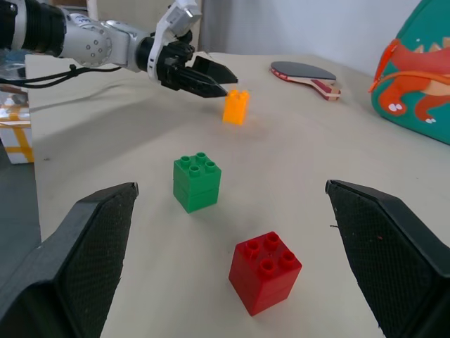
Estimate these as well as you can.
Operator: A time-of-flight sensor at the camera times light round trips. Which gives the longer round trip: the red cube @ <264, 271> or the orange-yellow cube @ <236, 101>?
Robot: the orange-yellow cube
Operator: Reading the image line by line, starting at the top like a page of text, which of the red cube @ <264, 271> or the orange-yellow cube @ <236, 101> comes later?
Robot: the red cube
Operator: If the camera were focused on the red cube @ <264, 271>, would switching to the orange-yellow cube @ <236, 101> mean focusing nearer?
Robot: no
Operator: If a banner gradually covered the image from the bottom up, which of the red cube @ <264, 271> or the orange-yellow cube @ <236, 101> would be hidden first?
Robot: the red cube
